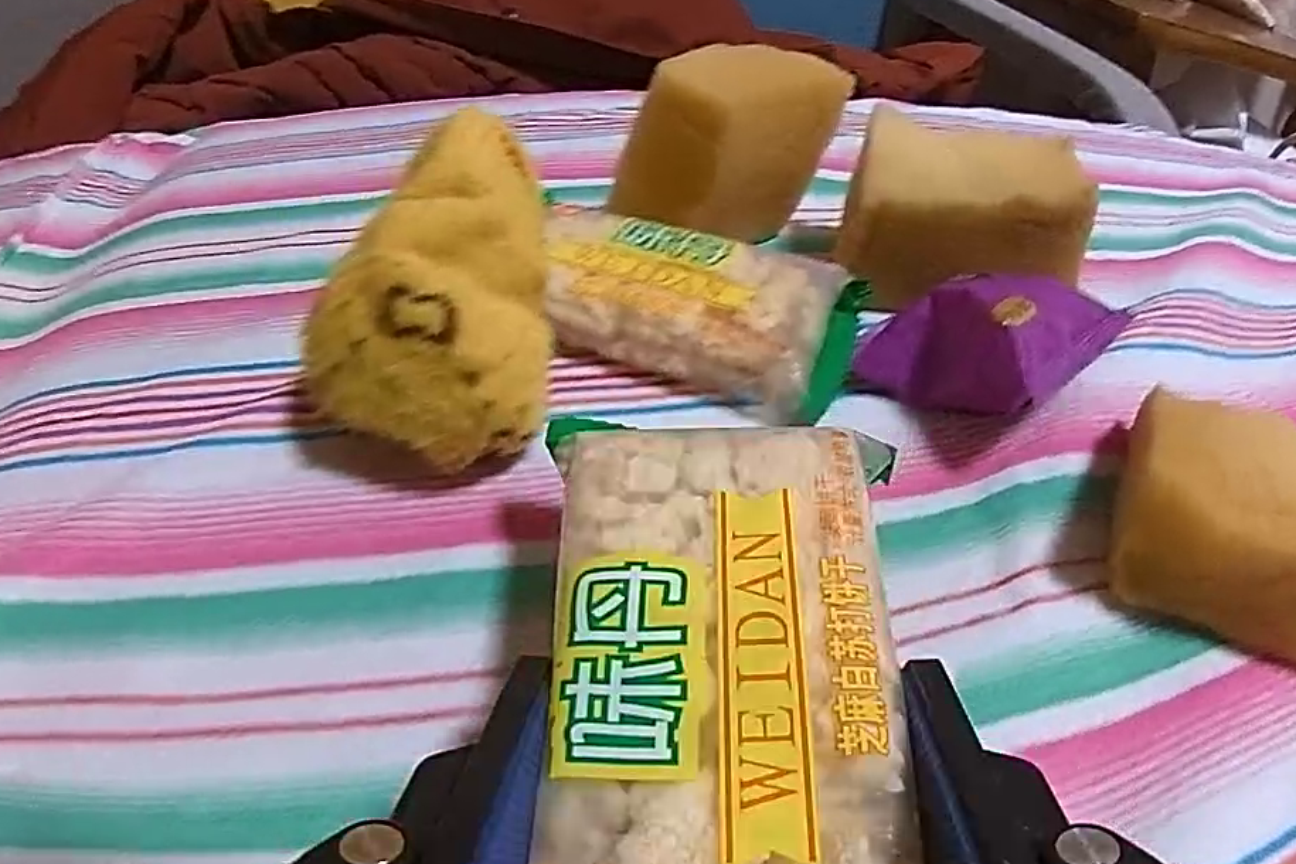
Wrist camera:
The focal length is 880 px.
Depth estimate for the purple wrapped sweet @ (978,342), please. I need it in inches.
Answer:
Depth: 8.1 in.
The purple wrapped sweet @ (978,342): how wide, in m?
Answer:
Around 0.035 m, I'd say.
